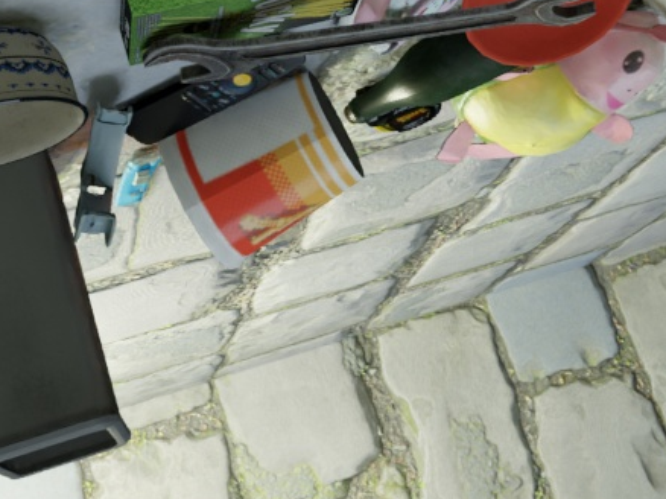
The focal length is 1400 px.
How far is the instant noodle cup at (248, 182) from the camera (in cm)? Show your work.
Edge pixels: (184, 211), (341, 121)
Physical span ≈ 13.9 cm
Apparent span = √((341 - 184)² + (211 - 121)²) = 181 px
Distance from the camera = focal length × physical span / apparent span = 1400 × 13.9 / 181 = 107.5 cm
